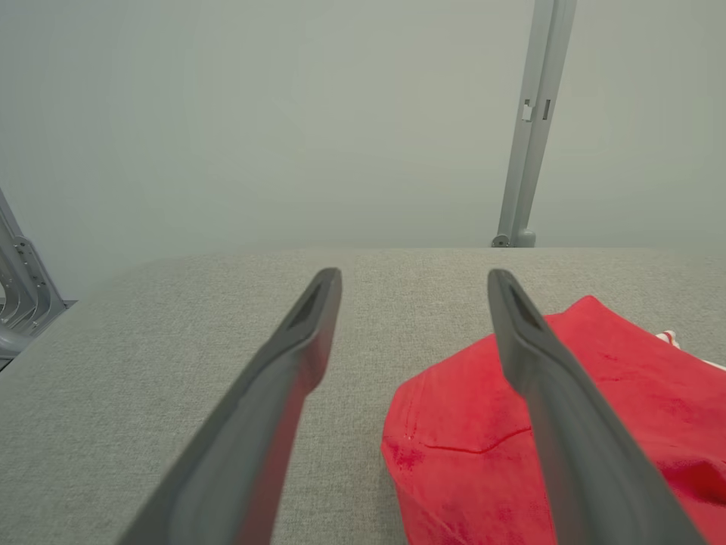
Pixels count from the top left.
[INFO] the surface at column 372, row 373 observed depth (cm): 27.9
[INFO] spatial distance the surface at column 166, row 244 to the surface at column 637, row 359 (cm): 82.7
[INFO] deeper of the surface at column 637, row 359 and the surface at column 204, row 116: surface at column 204, row 116
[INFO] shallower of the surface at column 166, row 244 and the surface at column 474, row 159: surface at column 474, row 159
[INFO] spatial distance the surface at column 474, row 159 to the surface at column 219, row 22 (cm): 47.7
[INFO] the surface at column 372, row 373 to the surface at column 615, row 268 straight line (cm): 31.6
